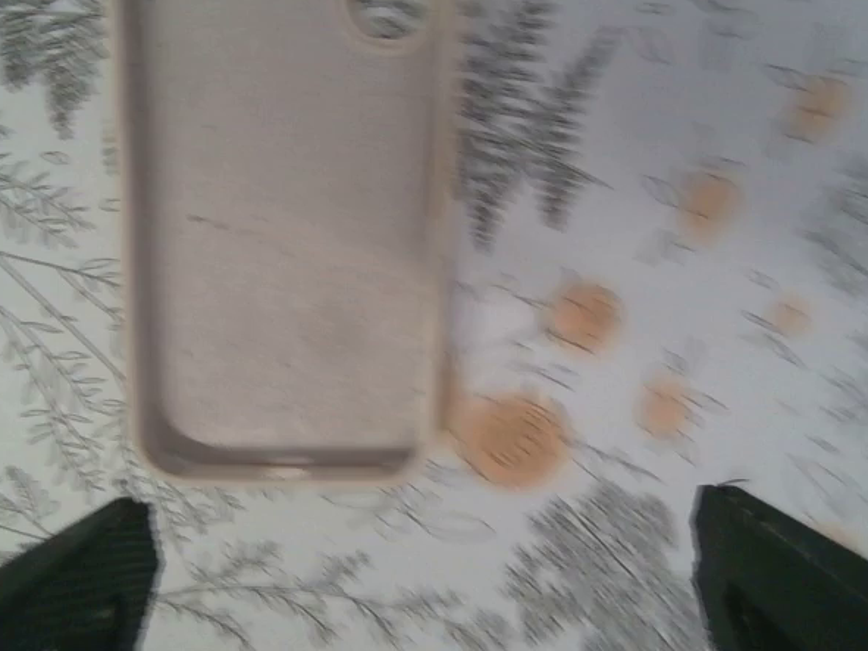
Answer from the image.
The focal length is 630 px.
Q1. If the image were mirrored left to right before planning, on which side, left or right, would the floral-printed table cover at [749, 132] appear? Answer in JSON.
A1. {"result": "left"}

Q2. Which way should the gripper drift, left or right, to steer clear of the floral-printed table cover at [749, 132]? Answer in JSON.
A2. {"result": "left"}

